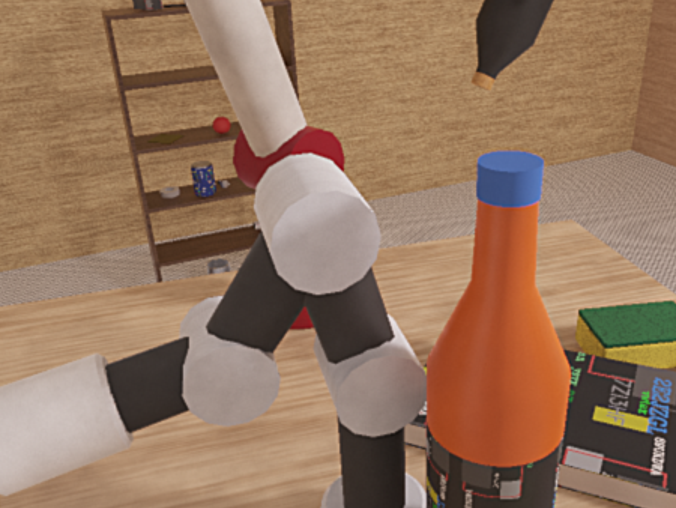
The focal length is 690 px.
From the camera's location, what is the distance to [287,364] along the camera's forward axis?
2.298ft

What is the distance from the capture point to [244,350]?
40.5 cm

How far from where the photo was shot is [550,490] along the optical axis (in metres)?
0.371

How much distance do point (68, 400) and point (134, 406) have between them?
0.120 feet

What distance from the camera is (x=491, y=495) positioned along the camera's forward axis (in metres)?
0.358

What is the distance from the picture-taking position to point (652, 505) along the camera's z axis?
0.499 metres

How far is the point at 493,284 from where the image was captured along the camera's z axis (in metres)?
0.329

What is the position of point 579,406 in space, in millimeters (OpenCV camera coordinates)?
(206, 130, 577)

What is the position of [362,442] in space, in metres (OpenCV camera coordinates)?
(0.016, 0.120, 0.433)

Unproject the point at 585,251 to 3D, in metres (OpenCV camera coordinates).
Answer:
(0.323, -0.003, 0.889)

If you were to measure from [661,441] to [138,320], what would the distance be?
0.556 metres

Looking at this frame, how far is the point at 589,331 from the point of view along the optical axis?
2.198 ft

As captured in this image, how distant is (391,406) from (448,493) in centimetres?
6.1

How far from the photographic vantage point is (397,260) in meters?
0.896

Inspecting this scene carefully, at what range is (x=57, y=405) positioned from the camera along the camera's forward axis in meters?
0.390
